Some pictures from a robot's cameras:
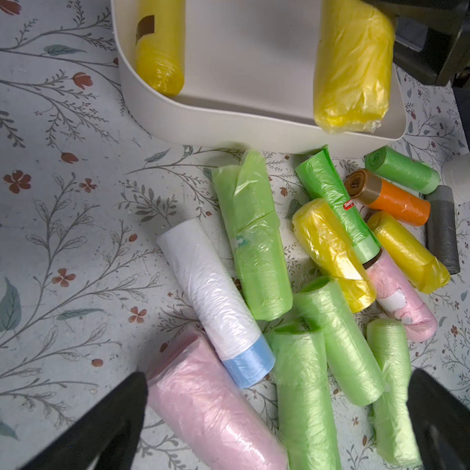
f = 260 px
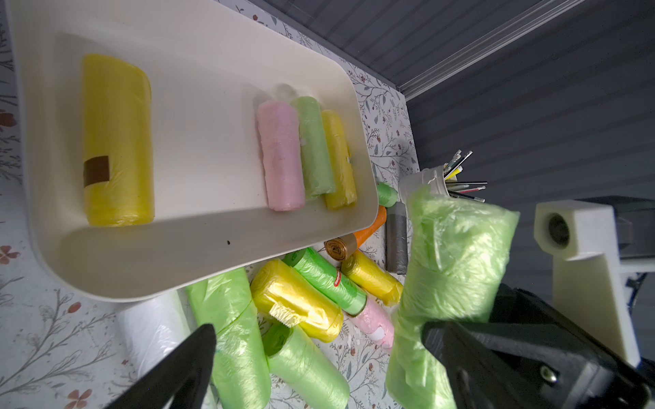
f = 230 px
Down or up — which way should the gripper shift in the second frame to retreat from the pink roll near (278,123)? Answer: Down.
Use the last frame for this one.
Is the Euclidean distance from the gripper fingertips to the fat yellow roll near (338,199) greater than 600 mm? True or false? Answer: False.
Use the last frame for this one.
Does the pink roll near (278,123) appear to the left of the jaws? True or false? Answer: True.
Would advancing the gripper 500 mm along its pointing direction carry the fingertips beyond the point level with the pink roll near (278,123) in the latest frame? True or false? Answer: True.
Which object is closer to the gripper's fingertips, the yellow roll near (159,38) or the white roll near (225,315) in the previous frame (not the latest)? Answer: The white roll.
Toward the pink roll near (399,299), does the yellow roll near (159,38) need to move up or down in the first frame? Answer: Down.
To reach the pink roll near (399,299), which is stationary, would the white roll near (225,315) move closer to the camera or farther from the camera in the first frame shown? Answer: Farther.
